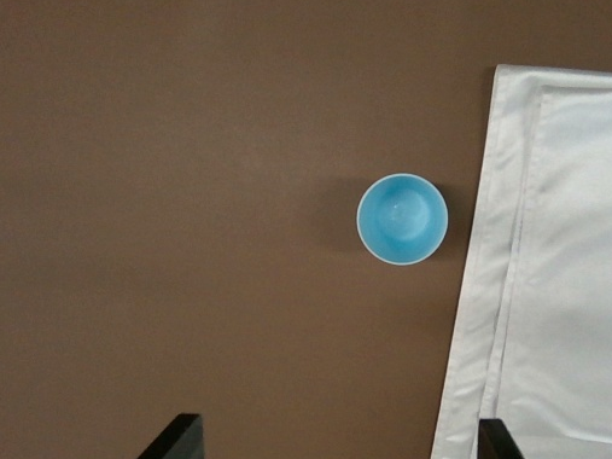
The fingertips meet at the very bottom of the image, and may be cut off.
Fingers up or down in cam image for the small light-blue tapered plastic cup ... up
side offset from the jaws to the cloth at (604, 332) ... right: 25 cm
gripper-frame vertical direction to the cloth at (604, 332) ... down
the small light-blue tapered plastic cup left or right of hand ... right
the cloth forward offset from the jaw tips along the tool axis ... 31 cm
